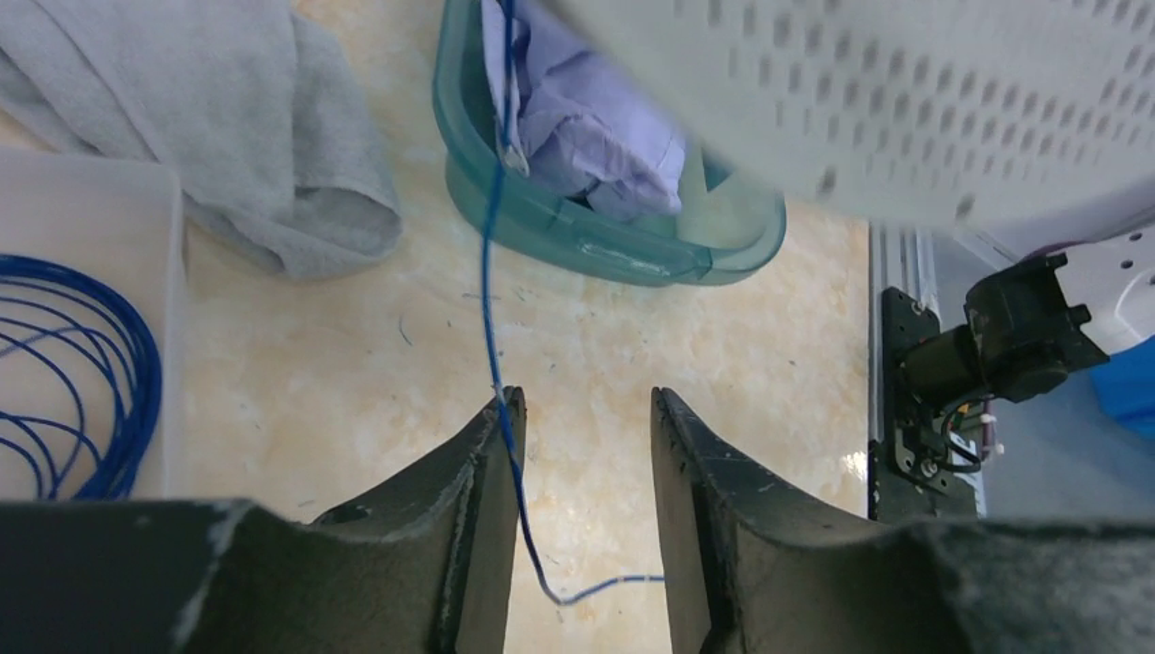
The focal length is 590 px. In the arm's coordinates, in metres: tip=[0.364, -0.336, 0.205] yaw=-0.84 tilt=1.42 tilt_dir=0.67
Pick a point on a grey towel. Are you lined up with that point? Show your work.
Grey towel: at (206, 87)
Going straight down, the gripper lands at: (587, 403)
Offset right in the picture ≈ -0.158 m
Offset up in the picture ≈ 0.195 m
Picture right, in the arm's axes = (cos(yaw), sin(yaw)) = (cos(-0.84), sin(-0.84)) = (0.667, -0.745)
Picture up, in the arm's axes = (-sin(yaw), cos(yaw)) = (0.745, 0.667)
Move = offset right × picture right + offset up × picture up = -0.158 × (0.667, -0.745) + 0.195 × (0.745, 0.667) = (0.040, 0.248) m
Target = tip + move = (0.364, -0.336) + (0.040, 0.248) = (0.404, -0.088) m
Length of the move = √(0.040² + 0.248²) = 0.251 m
Lined up (within 0.02 m)? 0.251 ≥ 0.02, so no
